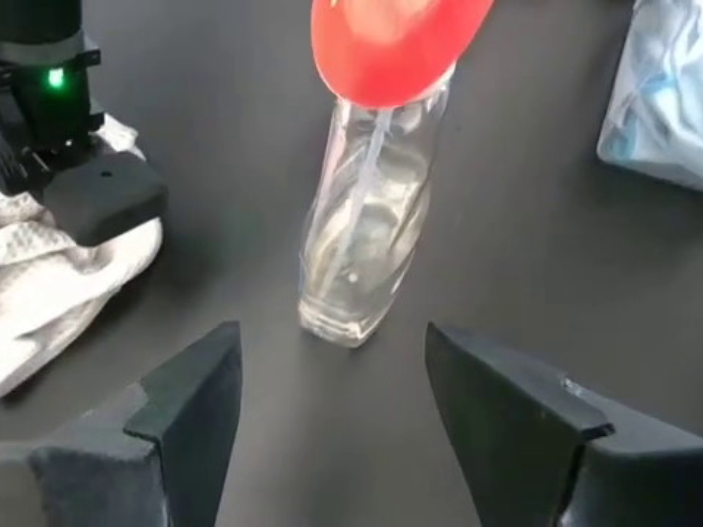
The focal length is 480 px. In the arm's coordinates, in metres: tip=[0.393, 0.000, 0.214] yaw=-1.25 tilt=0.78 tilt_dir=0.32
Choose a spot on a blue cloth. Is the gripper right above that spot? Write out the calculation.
Blue cloth: pixel (678, 126)
Going straight down, the gripper lands at: (307, 439)
Offset right in the image ≈ 0.248 m
Offset up in the image ≈ 0.189 m
Image right, in the arm's axes = (cos(yaw), sin(yaw)) = (cos(-1.25), sin(-1.25)) = (0.315, -0.949)
Image up, in the arm's axes = (-sin(yaw), cos(yaw)) = (0.949, 0.315)
Move = offset right × image right + offset up × image up = 0.248 × (0.315, -0.949) + 0.189 × (0.949, 0.315) = (0.257, -0.176) m
New position = tip + move = (0.393, 0.000) + (0.257, -0.176) = (0.650, -0.176) m
Length of the move = √(0.257² + (-0.176)²) = 0.311 m
Lined up (within 0.02 m)? 0.311 ≥ 0.02, so no
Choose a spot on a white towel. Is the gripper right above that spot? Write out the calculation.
White towel: pixel (15, 287)
Going straight down, the gripper lands at: (307, 439)
Offset right in the image ≈ -0.190 m
Offset up in the image ≈ 0.090 m
Image right, in the arm's axes = (cos(yaw), sin(yaw)) = (cos(-1.25), sin(-1.25)) = (0.315, -0.949)
Image up, in the arm's axes = (-sin(yaw), cos(yaw)) = (0.949, 0.315)
Move = offset right × image right + offset up × image up = -0.190 × (0.315, -0.949) + 0.090 × (0.949, 0.315) = (0.026, 0.209) m
New position = tip + move = (0.393, 0.000) + (0.026, 0.209) = (0.419, 0.209) m
Length of the move = √(0.026² + 0.209²) = 0.211 m
Lined up (within 0.02 m)? 0.211 ≥ 0.02, so no
